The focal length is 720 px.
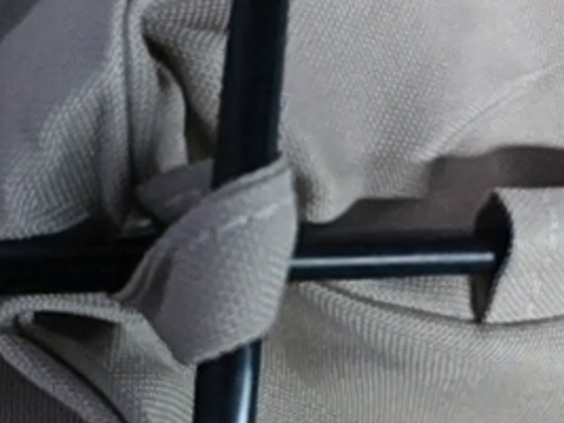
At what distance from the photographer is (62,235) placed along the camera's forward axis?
0.304ft

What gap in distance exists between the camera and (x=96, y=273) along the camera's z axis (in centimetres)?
9.0

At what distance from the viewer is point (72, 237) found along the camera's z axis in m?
0.09

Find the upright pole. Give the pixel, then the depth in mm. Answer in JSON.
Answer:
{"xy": [243, 89], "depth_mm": 87}

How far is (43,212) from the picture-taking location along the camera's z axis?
9.3cm

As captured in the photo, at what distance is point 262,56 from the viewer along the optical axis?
0.290ft

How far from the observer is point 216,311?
77 mm

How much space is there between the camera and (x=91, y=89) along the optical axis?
0.09m
